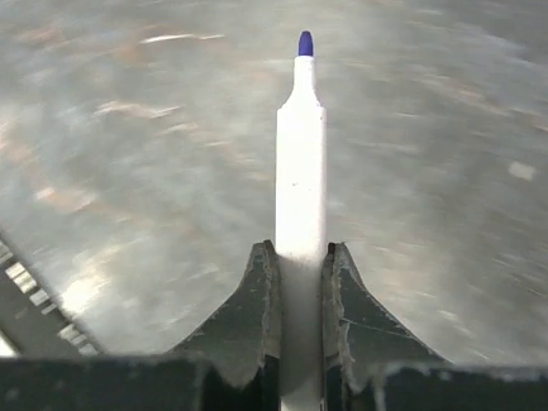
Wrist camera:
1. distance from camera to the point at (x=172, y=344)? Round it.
The camera is 29 centimeters from the point at (x=172, y=344).
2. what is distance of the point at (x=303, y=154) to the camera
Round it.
The depth is 13 centimeters.
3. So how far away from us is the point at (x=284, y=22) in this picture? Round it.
Depth: 23 centimeters.
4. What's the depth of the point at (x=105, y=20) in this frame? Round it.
About 26 centimeters from the camera.
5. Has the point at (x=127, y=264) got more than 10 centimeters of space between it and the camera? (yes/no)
Yes
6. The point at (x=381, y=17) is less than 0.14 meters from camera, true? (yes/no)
No
